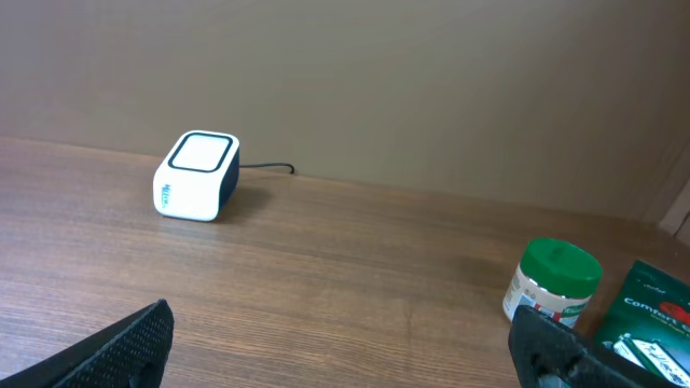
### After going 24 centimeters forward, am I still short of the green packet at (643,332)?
no

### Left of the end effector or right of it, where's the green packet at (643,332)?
right

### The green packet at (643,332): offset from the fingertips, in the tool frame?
28.5 centimeters to the right; 18.6 centimeters down; 17.5 centimeters forward

